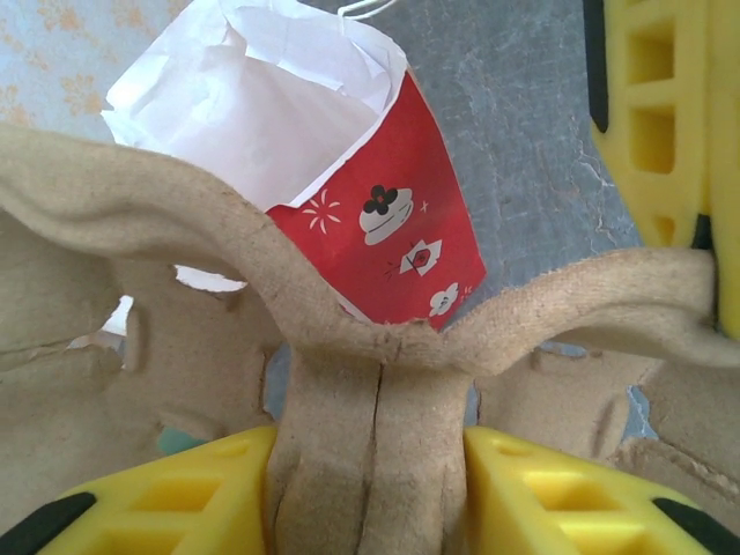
Estimate the distance that separates the point at (368, 60) and the point at (206, 184).
Options: 7.2cm | 15.3cm | 10.5cm | 22.3cm
-> 22.3cm
How much distance separates the camera from the point at (200, 474)?
Options: 4.9cm | 7.0cm
-> 7.0cm
Identify whichever of the point at (368, 60) and the point at (230, 31) lies farther from the camera.
Options: the point at (230, 31) | the point at (368, 60)
-> the point at (230, 31)
Which one is closer up, the point at (512, 539) or the point at (168, 254)?
Options: the point at (512, 539) | the point at (168, 254)
-> the point at (512, 539)
which one closer to camera, the point at (206, 184) or the point at (88, 301)?
Options: the point at (88, 301) | the point at (206, 184)
-> the point at (206, 184)
How far do you reckon the point at (168, 254) is from the point at (230, 31)?
Options: 32.8cm | 15.7cm
-> 32.8cm
